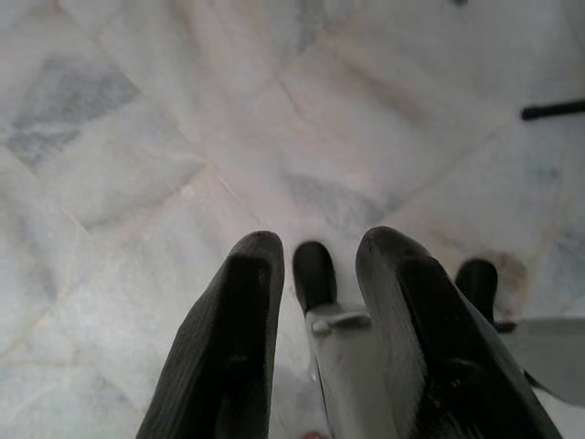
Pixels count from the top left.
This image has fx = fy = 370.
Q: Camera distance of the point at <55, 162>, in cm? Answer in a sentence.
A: The distance from the camera to the point at <55, 162> is 67.2 centimetres.
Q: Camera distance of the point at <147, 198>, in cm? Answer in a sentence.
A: The distance from the camera to the point at <147, 198> is 66.6 centimetres.
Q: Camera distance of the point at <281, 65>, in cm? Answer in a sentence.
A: The distance from the camera to the point at <281, 65> is 66.4 centimetres.
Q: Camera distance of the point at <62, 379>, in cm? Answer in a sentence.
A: The distance from the camera to the point at <62, 379> is 66.7 centimetres.
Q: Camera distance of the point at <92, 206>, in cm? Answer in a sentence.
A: The distance from the camera to the point at <92, 206> is 66.9 centimetres.
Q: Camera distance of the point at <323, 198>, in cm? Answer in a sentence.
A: The distance from the camera to the point at <323, 198> is 66.1 centimetres.
